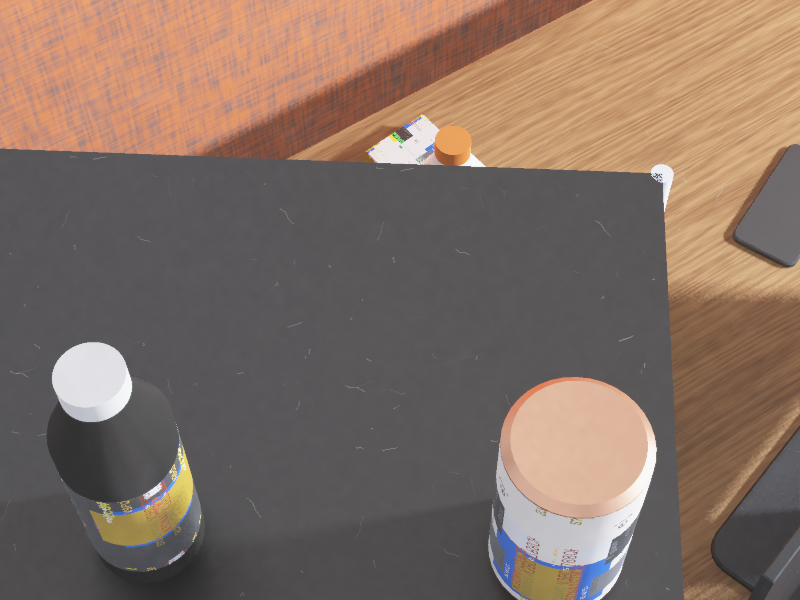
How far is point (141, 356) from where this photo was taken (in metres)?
0.787

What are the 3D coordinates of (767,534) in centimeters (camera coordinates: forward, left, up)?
(134.8, -33.5, -21.4)

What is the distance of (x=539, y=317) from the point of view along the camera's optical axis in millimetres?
798

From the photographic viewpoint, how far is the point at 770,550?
1340 millimetres

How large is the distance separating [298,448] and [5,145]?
94.8 centimetres

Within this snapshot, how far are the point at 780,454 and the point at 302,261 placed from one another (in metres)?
0.724

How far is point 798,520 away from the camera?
1.355m

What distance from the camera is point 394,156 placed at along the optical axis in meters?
1.554

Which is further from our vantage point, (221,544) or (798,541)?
(798,541)

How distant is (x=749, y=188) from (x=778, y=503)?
0.365 meters

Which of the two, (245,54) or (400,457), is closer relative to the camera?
(400,457)

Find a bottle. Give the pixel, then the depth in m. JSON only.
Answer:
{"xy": [123, 465], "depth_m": 0.620}

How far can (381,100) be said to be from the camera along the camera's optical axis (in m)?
1.941

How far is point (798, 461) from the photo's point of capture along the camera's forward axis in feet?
4.548

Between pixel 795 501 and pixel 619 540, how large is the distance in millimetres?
769

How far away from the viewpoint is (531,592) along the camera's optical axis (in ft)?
2.274

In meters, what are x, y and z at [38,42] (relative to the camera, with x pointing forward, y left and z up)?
(1.510, 0.369, 0.263)
